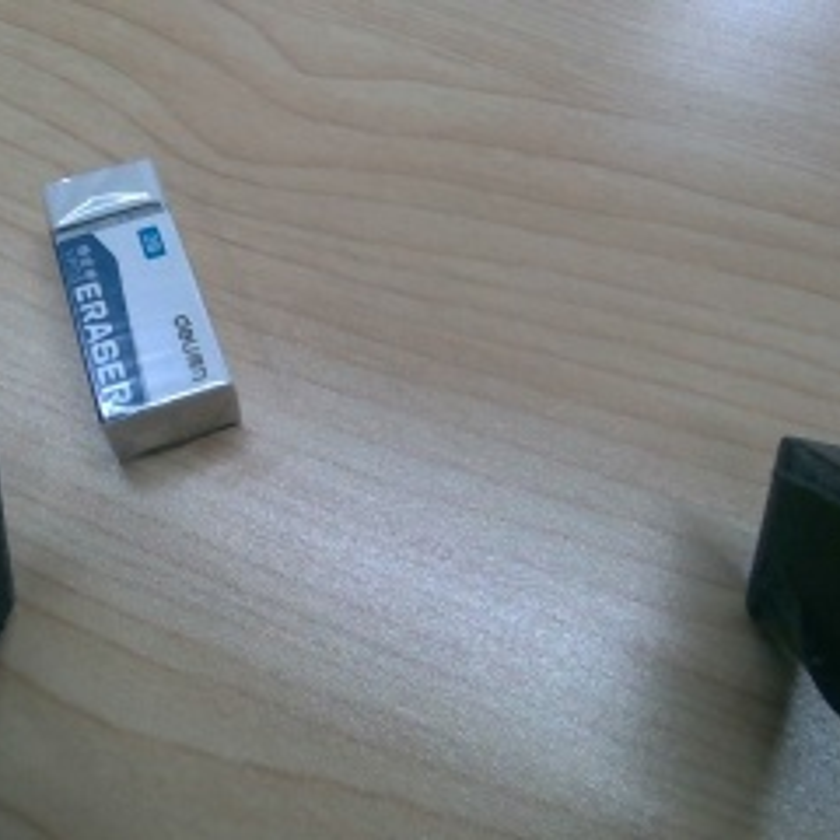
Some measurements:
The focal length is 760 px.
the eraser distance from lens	10.3 cm
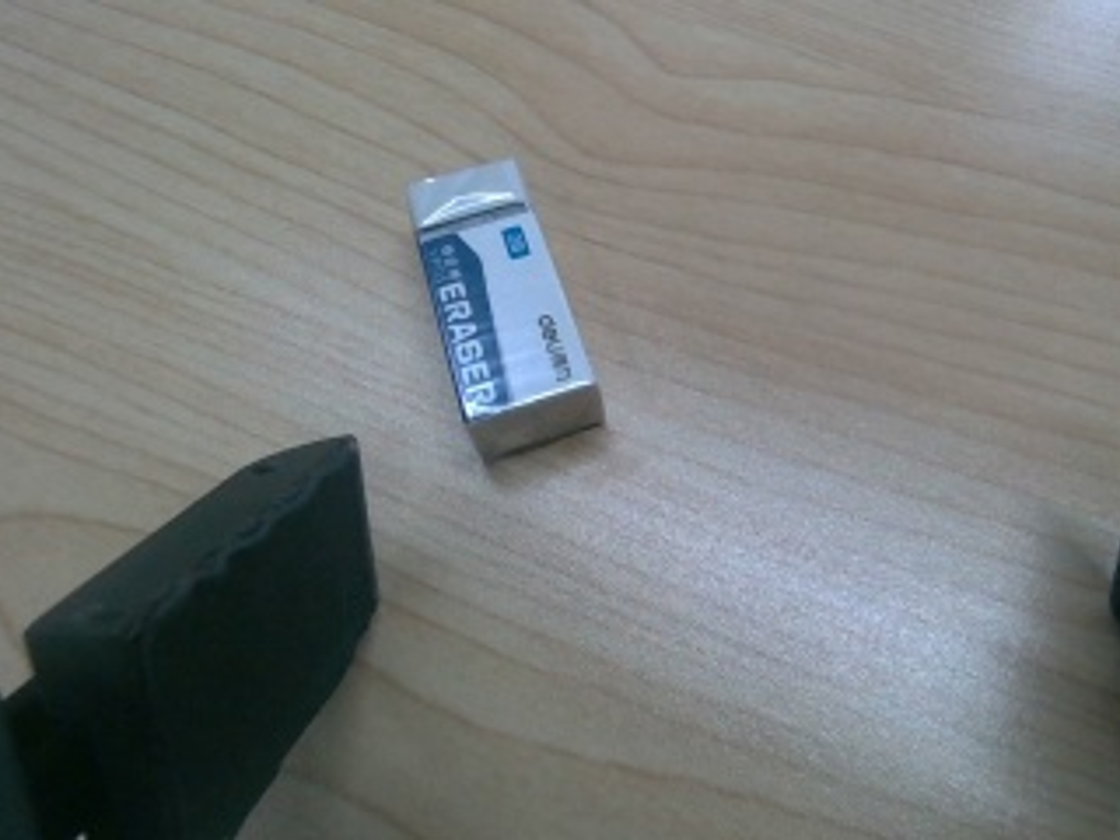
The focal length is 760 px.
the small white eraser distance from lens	10.4 cm
